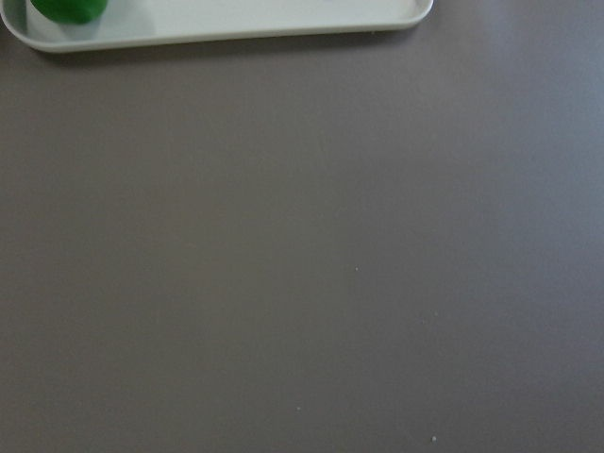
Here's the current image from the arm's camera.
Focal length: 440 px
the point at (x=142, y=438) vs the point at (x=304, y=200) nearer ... The point at (x=142, y=438).
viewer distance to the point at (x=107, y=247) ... 25.0 centimetres.
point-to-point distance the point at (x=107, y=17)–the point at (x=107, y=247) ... 15.1 centimetres.
